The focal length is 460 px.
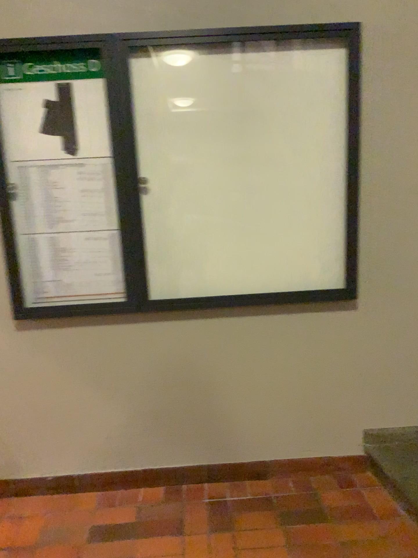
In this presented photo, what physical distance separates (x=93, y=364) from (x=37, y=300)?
0.38m

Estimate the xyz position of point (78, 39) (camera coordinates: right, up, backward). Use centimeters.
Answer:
(-52, 93, -185)

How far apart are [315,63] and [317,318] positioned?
1.09 meters

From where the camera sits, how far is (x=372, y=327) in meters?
2.14

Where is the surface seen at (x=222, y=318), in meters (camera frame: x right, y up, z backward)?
(0.06, -0.20, -2.10)

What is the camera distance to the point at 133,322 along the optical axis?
2072 millimetres

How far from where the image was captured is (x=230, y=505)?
6.76 feet

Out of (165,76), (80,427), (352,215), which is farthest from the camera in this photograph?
(80,427)

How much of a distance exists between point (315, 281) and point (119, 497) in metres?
1.35

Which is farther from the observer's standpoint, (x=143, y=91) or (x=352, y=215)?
(x=352, y=215)

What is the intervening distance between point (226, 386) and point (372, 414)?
0.72 meters

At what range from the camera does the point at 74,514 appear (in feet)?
6.76

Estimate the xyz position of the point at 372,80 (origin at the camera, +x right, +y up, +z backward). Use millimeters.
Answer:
(683, 798, -1927)

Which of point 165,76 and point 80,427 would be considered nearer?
point 165,76

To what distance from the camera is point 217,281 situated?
207 centimetres

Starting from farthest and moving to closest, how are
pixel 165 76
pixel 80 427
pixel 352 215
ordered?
pixel 80 427 > pixel 352 215 > pixel 165 76

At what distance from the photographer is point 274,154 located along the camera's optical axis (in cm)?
197

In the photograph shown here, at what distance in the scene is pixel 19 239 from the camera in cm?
200

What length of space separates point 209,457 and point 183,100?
1635mm

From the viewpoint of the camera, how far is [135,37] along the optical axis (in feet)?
6.09

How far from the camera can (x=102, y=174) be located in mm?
1956

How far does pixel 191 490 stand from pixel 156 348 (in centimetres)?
69

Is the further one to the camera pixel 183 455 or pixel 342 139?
pixel 183 455
